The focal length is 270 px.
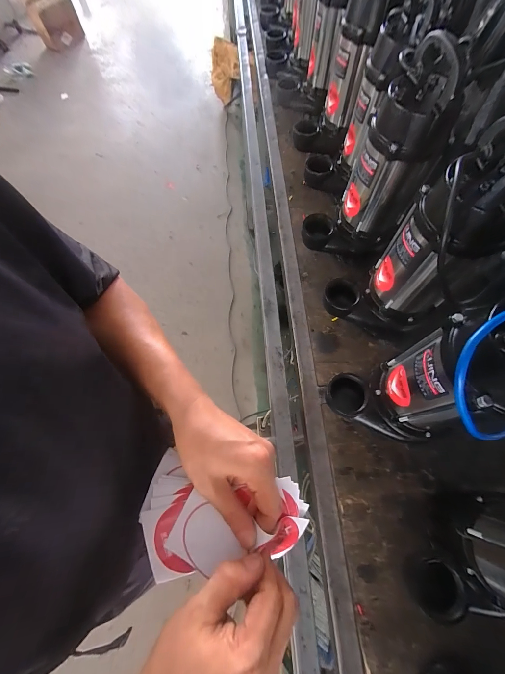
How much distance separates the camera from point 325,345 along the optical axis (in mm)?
637

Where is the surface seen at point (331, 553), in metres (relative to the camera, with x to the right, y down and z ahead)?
(0.139, 0.380, 0.481)

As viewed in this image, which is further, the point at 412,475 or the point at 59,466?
the point at 412,475

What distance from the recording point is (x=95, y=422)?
22.8cm

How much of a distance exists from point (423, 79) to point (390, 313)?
36.5 centimetres

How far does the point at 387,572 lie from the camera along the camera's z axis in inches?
18.25

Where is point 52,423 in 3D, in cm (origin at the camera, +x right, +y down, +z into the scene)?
(-13.8, 6.0, 18.8)

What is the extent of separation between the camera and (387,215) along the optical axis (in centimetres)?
57.1

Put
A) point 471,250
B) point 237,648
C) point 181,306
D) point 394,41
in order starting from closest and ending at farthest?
point 237,648 → point 471,250 → point 394,41 → point 181,306

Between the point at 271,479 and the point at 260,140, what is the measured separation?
4.888ft

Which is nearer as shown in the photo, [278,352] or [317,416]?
[317,416]

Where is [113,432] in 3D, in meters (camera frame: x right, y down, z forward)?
(-0.126, 0.087, 0.249)

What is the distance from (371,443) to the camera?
1.800 ft

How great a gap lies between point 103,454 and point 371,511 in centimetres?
48.7

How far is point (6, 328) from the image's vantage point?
0.17 meters

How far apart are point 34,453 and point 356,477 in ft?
1.72

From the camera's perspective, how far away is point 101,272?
0.33 m

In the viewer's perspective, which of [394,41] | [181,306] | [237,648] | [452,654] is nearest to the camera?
[237,648]

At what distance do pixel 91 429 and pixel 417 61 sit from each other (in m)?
0.65

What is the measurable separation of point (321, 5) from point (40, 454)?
108.1 centimetres

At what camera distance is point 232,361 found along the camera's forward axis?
1.40 m

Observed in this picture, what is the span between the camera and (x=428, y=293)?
0.48m

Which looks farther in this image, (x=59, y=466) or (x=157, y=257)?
(x=157, y=257)
